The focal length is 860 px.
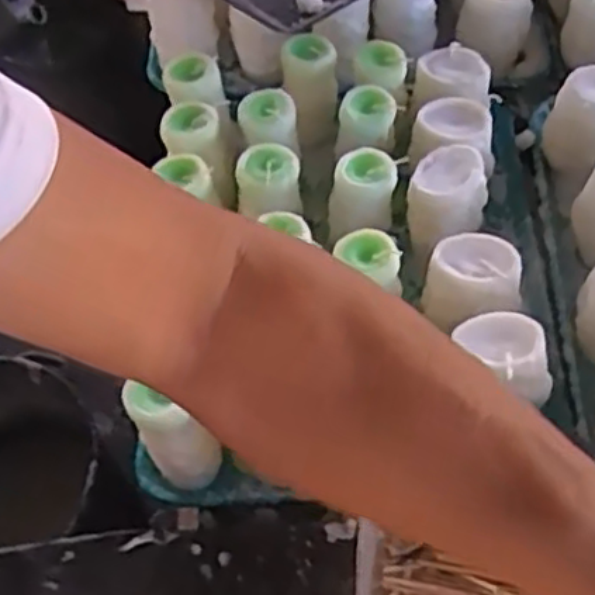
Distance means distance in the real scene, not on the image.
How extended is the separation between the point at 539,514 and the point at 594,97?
53.4cm

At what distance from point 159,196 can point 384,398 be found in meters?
0.118

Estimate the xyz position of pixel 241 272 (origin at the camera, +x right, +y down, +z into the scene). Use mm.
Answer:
(-21, -10, 340)

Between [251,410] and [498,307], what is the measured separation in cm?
35.4

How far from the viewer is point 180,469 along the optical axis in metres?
0.670

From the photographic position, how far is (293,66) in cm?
84.8

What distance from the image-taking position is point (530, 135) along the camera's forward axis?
2.795 ft

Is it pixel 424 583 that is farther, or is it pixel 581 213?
pixel 581 213

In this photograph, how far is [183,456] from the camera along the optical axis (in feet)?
2.127

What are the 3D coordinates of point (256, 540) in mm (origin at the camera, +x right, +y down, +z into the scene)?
(-27, 175, 630)

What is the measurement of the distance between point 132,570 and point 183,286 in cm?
35.6

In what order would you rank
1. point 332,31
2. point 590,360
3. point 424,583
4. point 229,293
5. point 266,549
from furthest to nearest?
point 332,31 → point 590,360 → point 266,549 → point 424,583 → point 229,293

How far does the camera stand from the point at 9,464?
125.8 centimetres

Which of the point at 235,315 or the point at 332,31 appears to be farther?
the point at 332,31

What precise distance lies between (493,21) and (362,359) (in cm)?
67.4

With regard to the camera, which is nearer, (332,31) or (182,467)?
(182,467)

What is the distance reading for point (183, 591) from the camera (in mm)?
615

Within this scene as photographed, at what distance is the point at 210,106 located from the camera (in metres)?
0.786

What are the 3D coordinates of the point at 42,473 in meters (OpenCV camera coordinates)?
(-0.351, 0.246, 1.264)

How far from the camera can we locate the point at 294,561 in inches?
24.17

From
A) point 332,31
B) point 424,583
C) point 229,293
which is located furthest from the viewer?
point 332,31

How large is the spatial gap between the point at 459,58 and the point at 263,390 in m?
0.573

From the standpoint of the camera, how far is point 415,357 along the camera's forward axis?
0.338 meters
